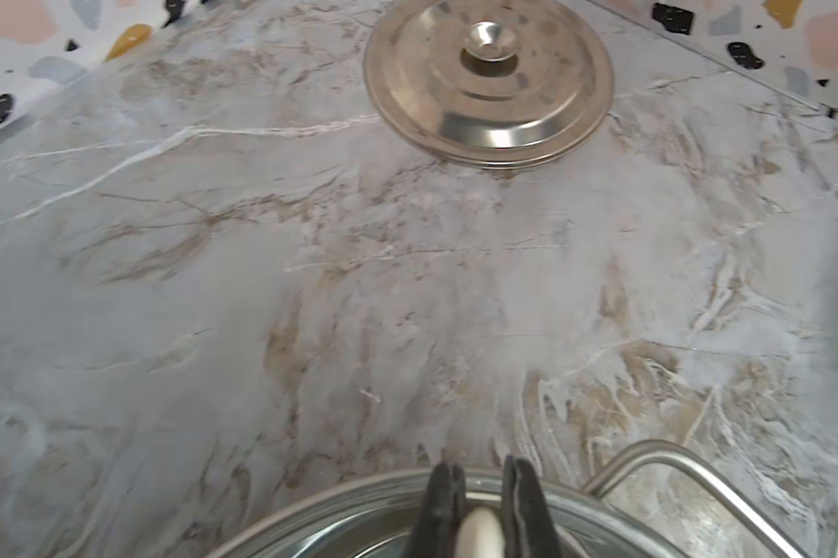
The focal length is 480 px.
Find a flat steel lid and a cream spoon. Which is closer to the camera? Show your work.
Flat steel lid: at (487, 82), depth: about 47.6 cm
Cream spoon: at (479, 547), depth: about 7.7 cm
Comparison: 7.7 < 47.6
Closer to the camera: cream spoon
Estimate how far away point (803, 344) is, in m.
0.384
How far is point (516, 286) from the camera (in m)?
0.385
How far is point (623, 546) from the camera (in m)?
0.162
